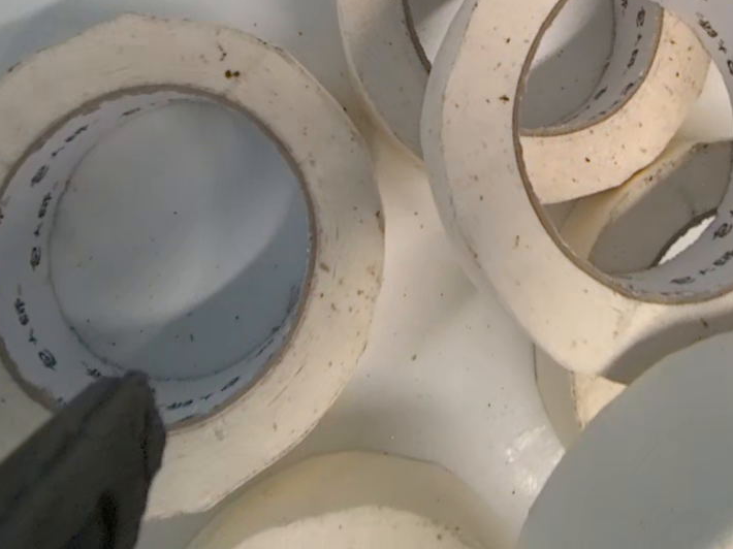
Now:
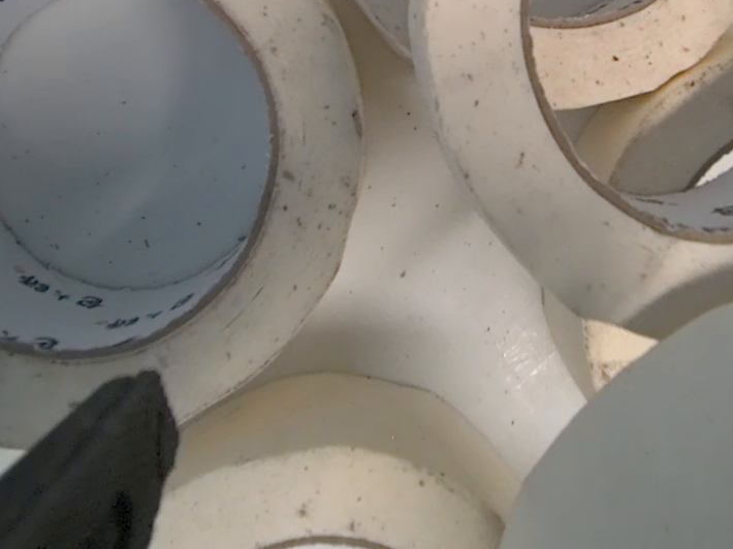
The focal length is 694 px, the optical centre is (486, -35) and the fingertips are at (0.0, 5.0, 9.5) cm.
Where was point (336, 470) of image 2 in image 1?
[365, 527]
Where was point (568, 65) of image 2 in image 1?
[549, 167]
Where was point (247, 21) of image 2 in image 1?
[291, 139]
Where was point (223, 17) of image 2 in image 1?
[271, 137]
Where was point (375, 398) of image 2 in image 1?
[394, 470]
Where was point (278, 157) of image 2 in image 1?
[316, 251]
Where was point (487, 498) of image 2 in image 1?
out of view
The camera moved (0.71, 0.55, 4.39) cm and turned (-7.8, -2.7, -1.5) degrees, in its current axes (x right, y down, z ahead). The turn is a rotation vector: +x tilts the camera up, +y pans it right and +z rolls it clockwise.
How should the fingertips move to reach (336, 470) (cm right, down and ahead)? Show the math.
Same point in image 1: (365, 527)
Lens distortion: small
With the camera's turn undone = (365, 527) rotated by (7.8, 2.7, 1.5) degrees = (396, 380)
Disparity in y = 380 − 470 = -90 px
Pixels from centre = 380 − (-35) = 415 px
Depth = (focal length × move down − pixels from centre × move ahead) ÷ disparity = (694 × 0.55 − 415 × 4.39) ÷ (-90) = (381.7 − 1821.85) ÷ (-90) = -1440.15 ÷ (-90) = 16.0 cm
Right of the camera ≈ -3.5 cm
Down from the camera ≈ 10.9 cm
From the fingertips = (right, down, depth) − fingertips = (-3.5, 10.9, 16.0) − (0.0, 5.0, 9.5) = (-3.5, 5.9, 6.5) cm
Would the fingertips close on that exact spot? no
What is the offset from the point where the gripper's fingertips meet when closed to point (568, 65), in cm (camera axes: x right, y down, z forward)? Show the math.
Same point in image 1: (549, 167)
Lens distortion: small
With the camera's turn undone = (549, 167) rotated by (7.8, 2.7, 1.5) degrees = (576, 71)
Disparity in x = 576 − 568 = 8 px, too small to triangulate
Estimated depth ≈ 16.3 cm
Right of the camera ≈ 1.9 cm
Down from the camera ≈ 2.2 cm
From the fingertips = (right, down, depth) − fingertips = (1.9, 2.2, 16.3) − (0.0, 5.0, 9.5) = (1.9, -2.8, 6.8) cm
Would the fingertips close on that exact spot? no
